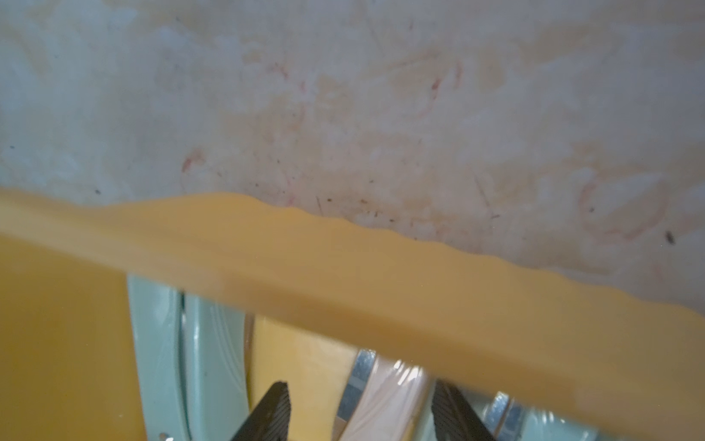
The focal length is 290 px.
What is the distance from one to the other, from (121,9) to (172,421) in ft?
0.480

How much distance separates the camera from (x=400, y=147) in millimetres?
89

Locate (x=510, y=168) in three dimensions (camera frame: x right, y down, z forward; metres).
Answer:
(0.046, -0.014, 0.082)

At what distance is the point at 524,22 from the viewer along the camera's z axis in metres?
0.072

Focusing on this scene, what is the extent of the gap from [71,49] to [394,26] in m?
0.128

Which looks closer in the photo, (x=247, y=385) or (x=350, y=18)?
(x=350, y=18)

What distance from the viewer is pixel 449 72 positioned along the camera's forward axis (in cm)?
8.0

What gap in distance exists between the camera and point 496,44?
0.075 m

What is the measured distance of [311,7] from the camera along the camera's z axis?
8.7 centimetres

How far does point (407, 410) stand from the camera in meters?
0.105

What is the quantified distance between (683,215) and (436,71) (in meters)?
0.074

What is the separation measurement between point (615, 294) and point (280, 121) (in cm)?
11.4

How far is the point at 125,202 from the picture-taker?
0.131 meters

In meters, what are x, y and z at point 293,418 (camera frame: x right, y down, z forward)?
(-0.025, 0.081, 0.129)

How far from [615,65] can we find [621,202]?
33mm

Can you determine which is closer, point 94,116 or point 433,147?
point 433,147

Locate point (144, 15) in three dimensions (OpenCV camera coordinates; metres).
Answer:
(-0.073, -0.068, 0.104)

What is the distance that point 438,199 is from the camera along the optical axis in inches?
3.55

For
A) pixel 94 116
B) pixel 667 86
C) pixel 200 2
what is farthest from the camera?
pixel 94 116

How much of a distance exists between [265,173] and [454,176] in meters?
0.066

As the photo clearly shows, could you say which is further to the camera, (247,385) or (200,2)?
(247,385)

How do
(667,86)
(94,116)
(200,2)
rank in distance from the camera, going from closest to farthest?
(667,86) < (200,2) < (94,116)

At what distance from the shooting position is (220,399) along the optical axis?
0.383ft
